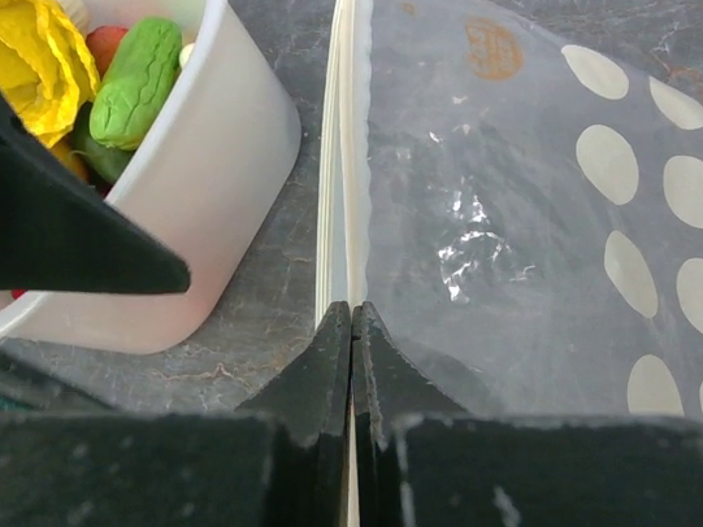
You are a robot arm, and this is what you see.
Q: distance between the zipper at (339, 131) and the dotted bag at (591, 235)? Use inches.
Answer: about 4.1 inches
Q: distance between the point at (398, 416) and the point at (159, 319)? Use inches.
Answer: about 12.1 inches
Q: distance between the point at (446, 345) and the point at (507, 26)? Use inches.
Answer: about 5.1 inches
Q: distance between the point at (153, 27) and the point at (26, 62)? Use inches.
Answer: about 3.3 inches
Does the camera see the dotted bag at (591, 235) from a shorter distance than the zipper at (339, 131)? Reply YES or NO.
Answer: NO
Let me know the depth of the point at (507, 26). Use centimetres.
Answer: about 22.1 centimetres
